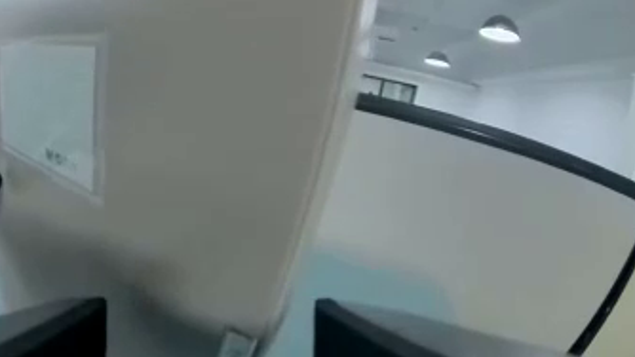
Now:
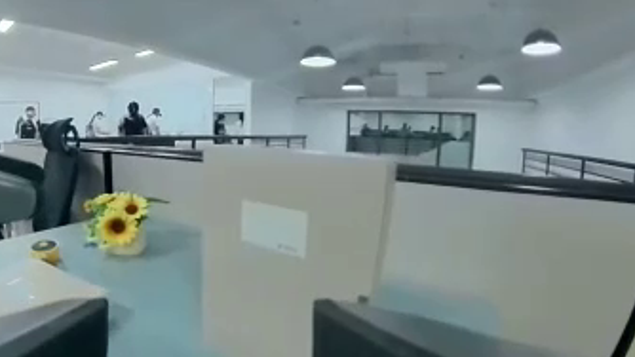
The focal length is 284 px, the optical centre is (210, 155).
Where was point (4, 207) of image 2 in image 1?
moved
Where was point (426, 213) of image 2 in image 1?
[379, 160]
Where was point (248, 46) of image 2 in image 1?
out of view
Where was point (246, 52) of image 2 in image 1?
out of view
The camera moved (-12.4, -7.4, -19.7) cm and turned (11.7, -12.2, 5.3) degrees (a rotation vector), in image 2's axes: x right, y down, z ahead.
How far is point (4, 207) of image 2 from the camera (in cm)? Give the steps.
In image 1: it moved, so can't triangulate
Estimated depth ≈ 14.4 cm
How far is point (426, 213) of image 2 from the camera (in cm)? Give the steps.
In image 1: (379, 160)
Lens distortion: too large to triangulate
Estimated depth ≈ 55.2 cm
